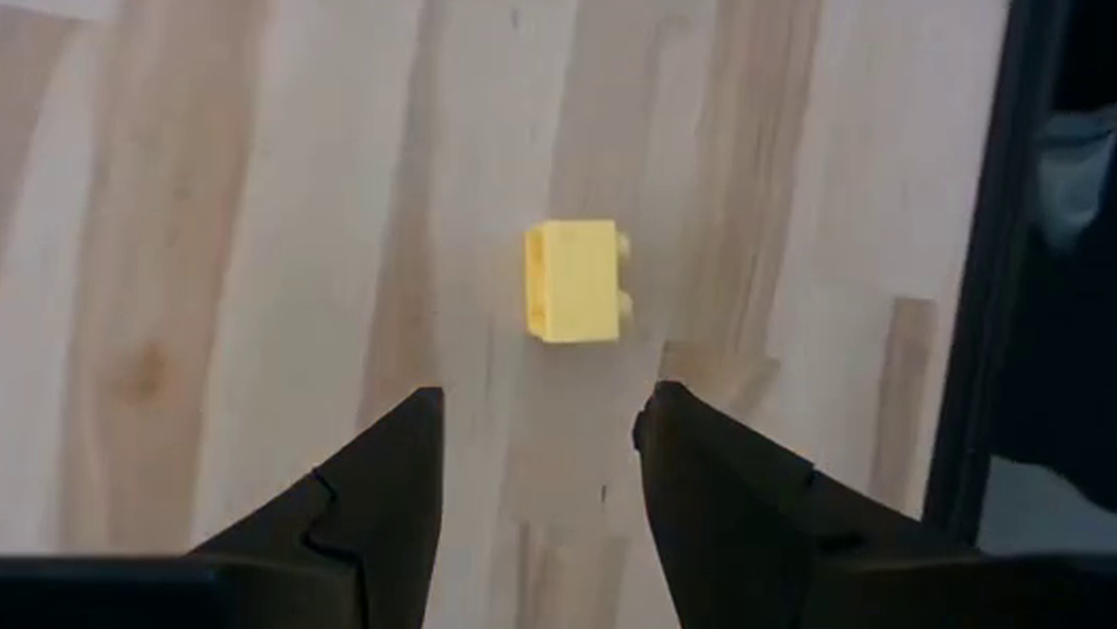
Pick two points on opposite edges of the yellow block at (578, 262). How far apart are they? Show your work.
Real span ≈ 3.2 cm
Endpoints: (578, 219), (578, 341)
Span in pixels = 341 - 219 = 122 px
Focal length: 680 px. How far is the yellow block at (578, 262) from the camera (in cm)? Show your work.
Distance = focal length * real span / span in pixels = 680 * 3.2 / 122 = 17.8 cm
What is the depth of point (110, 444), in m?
0.199
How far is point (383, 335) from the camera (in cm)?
20.5
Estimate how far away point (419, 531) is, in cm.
8.2
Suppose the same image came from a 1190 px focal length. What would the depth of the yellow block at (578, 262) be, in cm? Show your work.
Distance = focal length * real span / span in pixels = 1190 * 3.2 / 122 = 31.2 cm
